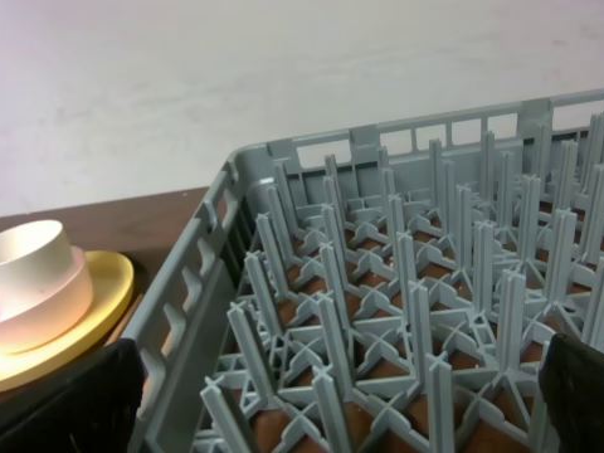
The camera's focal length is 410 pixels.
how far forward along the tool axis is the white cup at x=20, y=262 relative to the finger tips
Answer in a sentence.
Ignoring sideways offset, the white cup at x=20, y=262 is ahead of the fingertips along the approach axis by 21.8 centimetres.
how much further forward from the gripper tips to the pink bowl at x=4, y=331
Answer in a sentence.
Looking down the gripper's axis, the fingertips are behind the pink bowl at x=4, y=331 by 19.8 centimetres.
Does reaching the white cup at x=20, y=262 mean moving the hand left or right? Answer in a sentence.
Horizontally, the white cup at x=20, y=262 is offset from the gripper to the left.
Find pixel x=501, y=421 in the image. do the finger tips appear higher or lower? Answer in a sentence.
In the image, the finger tips appear higher than pixel x=501, y=421.
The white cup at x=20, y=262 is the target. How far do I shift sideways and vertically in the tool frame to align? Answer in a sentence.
Aligning the claw with the white cup at x=20, y=262 in gripper coordinates takes 26.2 centimetres to the left and 9.6 centimetres down.
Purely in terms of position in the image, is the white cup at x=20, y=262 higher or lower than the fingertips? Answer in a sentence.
In the image, the white cup at x=20, y=262 appears higher than the fingertips.
